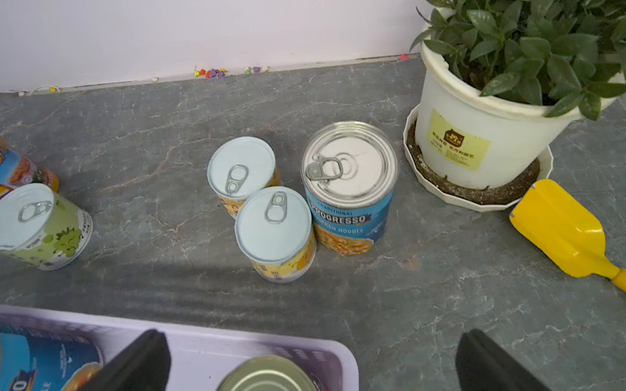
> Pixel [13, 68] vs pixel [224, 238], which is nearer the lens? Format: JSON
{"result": "pixel [224, 238]"}
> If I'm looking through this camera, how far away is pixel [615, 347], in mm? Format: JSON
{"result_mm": 284}
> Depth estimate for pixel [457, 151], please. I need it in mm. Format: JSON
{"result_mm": 315}
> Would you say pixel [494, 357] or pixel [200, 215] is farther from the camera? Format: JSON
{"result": "pixel [200, 215]"}
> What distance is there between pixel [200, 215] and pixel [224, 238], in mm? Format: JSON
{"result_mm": 45}
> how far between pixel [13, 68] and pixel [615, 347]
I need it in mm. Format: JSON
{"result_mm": 853}
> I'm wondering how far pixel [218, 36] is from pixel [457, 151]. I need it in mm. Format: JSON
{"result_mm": 370}
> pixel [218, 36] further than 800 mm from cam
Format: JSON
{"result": false}
